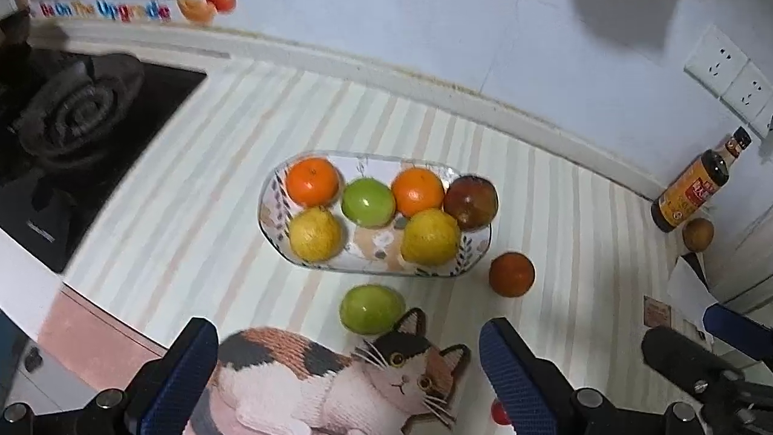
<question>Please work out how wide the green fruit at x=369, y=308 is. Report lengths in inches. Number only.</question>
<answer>2.6</answer>
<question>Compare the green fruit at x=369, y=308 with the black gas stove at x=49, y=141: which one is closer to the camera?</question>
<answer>green fruit</answer>
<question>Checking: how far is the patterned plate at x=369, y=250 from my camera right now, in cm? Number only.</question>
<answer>42.0</answer>
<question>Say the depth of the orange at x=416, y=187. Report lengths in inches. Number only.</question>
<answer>16.2</answer>
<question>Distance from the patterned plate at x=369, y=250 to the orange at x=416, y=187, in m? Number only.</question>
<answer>0.089</answer>
